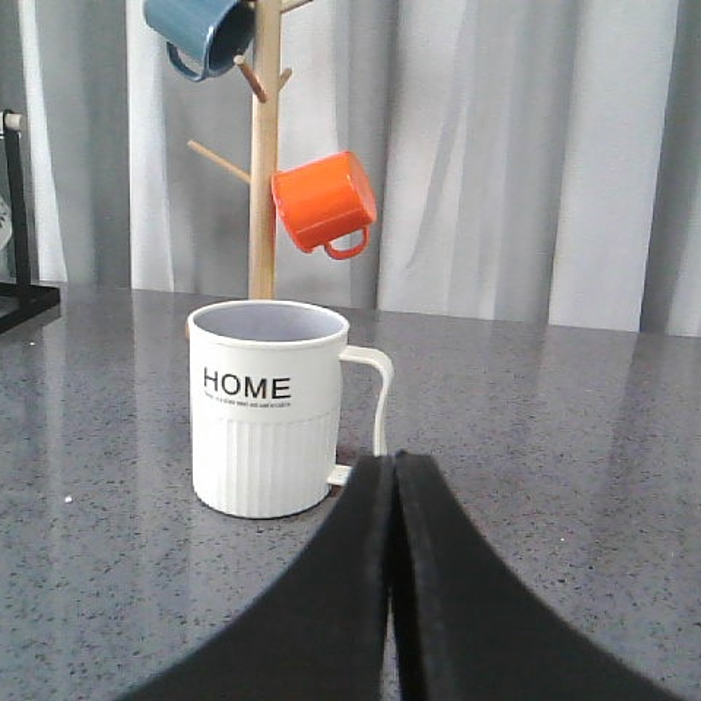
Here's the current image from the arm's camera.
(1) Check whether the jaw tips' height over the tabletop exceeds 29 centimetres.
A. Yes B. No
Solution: B. No
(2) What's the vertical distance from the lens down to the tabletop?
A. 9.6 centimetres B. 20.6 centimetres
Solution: B. 20.6 centimetres
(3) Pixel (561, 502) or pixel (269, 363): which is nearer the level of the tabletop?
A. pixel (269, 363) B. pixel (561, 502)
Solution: B. pixel (561, 502)
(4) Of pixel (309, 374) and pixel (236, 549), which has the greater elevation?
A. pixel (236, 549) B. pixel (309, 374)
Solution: B. pixel (309, 374)
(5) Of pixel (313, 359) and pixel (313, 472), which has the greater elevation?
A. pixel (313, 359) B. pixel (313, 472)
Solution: A. pixel (313, 359)
